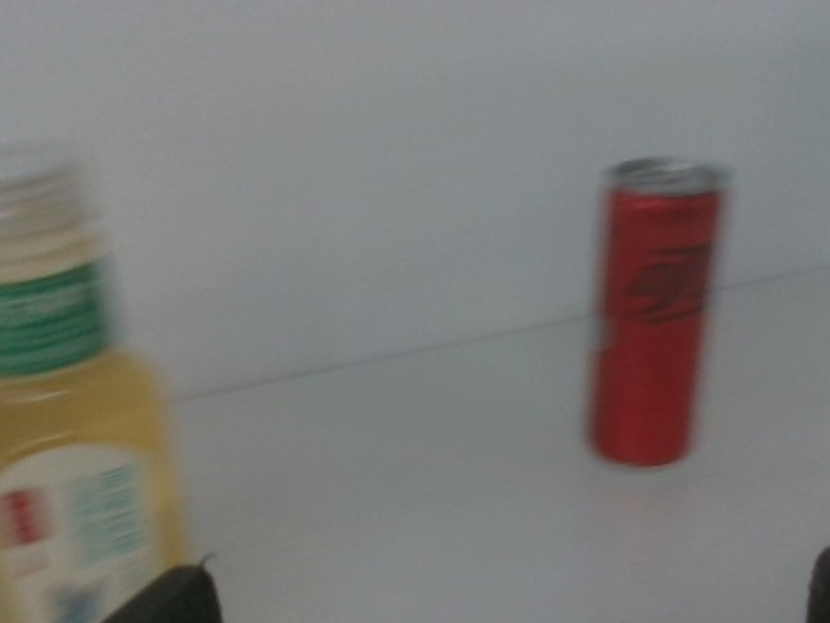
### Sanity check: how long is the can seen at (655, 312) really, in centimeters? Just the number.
14.9

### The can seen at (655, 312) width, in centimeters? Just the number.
4.9

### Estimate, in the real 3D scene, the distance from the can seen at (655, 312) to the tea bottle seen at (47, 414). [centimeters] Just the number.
26.4

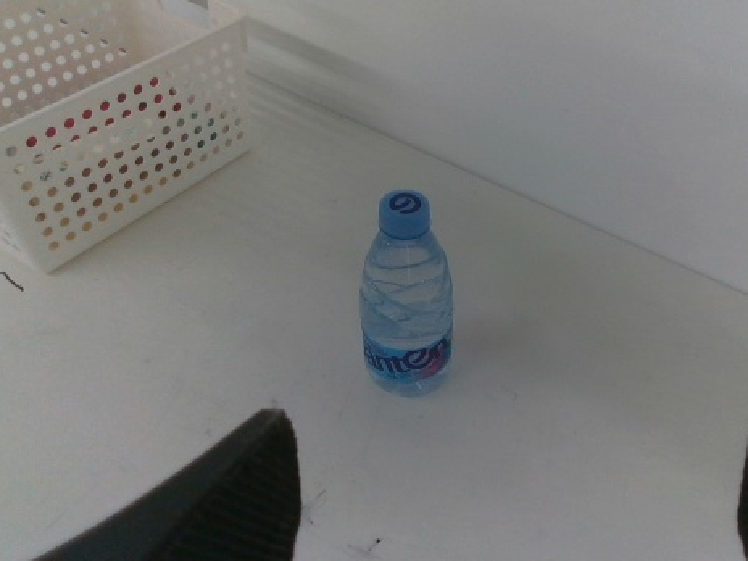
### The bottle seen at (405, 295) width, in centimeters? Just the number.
6.2

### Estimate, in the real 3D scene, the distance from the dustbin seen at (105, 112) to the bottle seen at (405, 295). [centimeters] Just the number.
29.3

